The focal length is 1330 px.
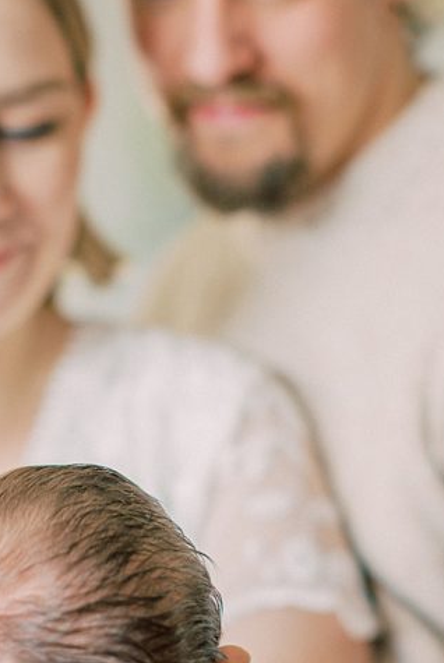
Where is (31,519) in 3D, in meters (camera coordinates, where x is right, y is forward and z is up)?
(-0.07, 0.49, -0.07)

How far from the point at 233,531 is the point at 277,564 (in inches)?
1.4

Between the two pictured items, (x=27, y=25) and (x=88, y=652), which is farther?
(x=27, y=25)

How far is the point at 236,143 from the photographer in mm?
1079

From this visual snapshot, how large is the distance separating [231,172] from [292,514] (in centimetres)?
31

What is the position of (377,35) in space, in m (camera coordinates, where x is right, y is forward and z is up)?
(0.12, 1.10, 0.23)

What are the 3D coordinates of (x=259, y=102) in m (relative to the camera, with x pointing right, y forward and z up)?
(0.03, 1.07, 0.18)

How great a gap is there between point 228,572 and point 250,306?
12.8 inches

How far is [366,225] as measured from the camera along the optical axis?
3.59 feet

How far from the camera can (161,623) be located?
18.8 inches

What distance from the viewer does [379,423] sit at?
3.33ft

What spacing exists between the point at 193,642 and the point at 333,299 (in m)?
0.61

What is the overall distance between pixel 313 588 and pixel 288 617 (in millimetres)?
32

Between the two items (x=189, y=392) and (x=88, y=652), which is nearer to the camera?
(x=88, y=652)

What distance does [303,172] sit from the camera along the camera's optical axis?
43.4 inches

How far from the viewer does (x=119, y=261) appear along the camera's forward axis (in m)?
1.12

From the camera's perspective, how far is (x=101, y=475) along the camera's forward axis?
52 cm

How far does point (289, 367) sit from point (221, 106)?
0.21m

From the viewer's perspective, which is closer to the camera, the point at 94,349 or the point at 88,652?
the point at 88,652

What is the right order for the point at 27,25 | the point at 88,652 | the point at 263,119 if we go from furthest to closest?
the point at 263,119 > the point at 27,25 > the point at 88,652

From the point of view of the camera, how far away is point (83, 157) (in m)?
0.98

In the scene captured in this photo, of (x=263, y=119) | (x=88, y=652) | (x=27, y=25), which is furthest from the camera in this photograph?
(x=263, y=119)

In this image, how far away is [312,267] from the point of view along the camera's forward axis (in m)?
1.10
